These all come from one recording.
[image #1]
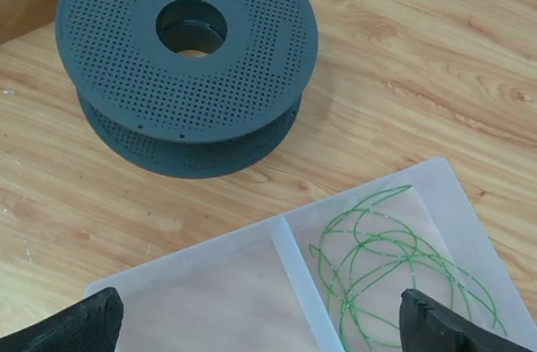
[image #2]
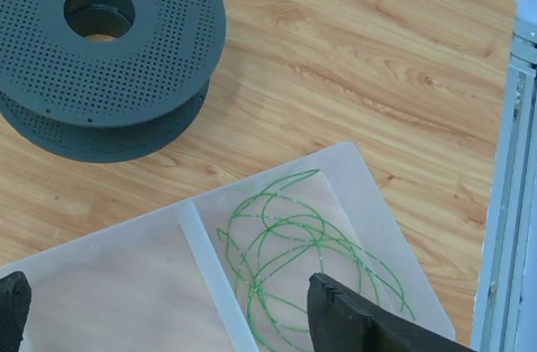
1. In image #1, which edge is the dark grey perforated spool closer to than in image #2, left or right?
Right.
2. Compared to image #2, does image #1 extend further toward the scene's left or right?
Left.
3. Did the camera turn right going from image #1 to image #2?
Yes.
